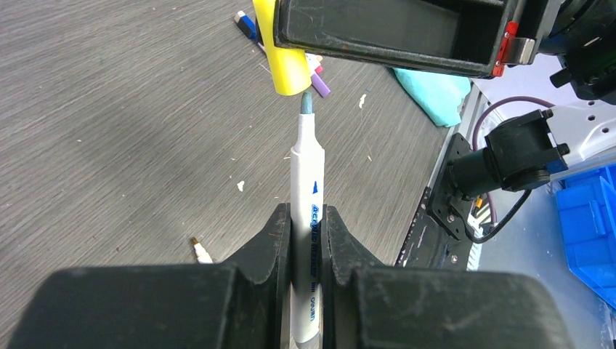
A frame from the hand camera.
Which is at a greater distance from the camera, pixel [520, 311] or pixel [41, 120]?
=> Pixel [41, 120], I'd say.
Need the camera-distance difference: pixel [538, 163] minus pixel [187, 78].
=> Around 2.4 inches deeper.
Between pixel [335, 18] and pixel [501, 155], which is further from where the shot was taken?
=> It's pixel [501, 155].
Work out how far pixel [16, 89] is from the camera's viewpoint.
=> It's 8.9 inches away.
